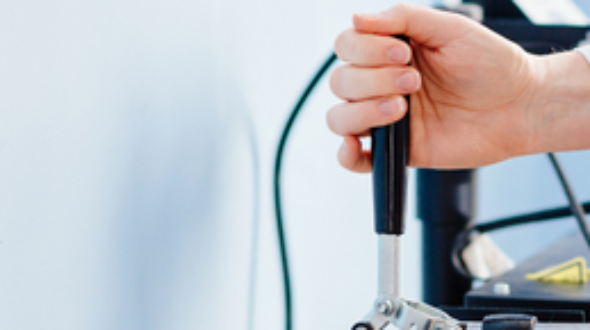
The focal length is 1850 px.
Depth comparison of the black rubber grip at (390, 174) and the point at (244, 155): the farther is the point at (244, 155).
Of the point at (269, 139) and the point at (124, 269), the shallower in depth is the point at (124, 269).
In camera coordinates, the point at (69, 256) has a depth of 4.4 feet.
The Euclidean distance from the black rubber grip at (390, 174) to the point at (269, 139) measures 1.5 feet.
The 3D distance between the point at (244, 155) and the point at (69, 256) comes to 1.2 feet.
